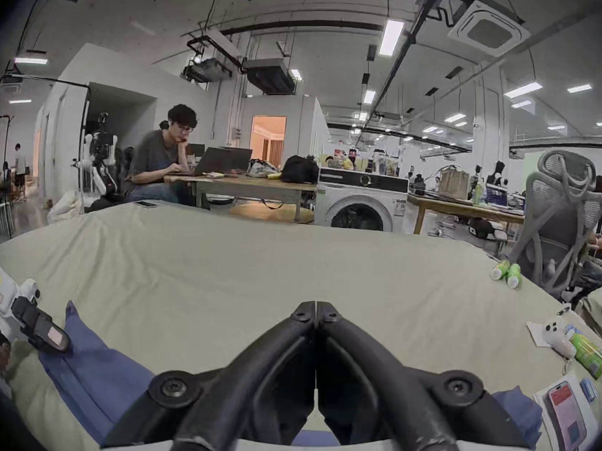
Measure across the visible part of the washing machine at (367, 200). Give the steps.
True span ≈ 58.3 cm
Opposite edges: (316, 195), (405, 205)
Span in pixels = √((405 - 316)² + (205 - 195)²) = 90 px
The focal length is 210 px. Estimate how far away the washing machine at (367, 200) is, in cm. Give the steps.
Distance from the camera = focal length · true span / span in pixels = 210 · 58.3 / 90 = 136.0 cm
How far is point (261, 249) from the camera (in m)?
0.625
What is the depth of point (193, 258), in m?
0.490
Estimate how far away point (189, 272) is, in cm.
42.1
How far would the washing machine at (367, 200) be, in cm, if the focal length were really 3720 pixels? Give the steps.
Distance from the camera = focal length · true span / span in pixels = 3720 · 58.3 / 90 = 2409.7 cm
